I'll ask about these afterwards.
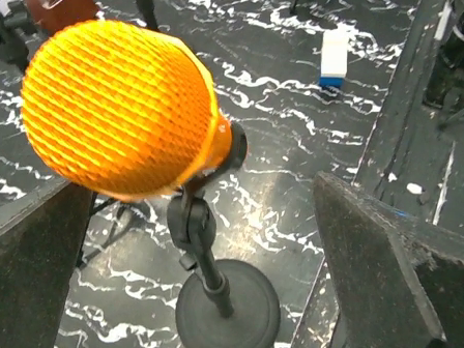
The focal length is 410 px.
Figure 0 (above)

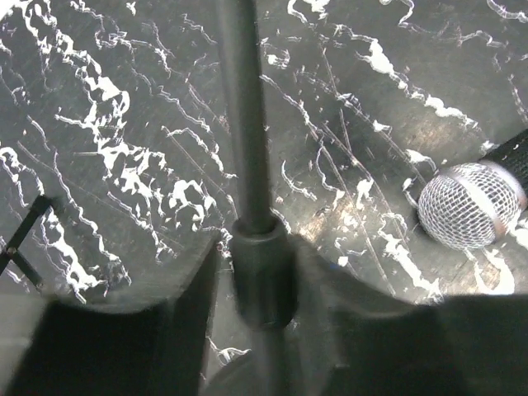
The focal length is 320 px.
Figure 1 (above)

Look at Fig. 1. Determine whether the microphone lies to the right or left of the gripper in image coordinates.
right
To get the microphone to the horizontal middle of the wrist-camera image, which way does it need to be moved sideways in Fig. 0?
right
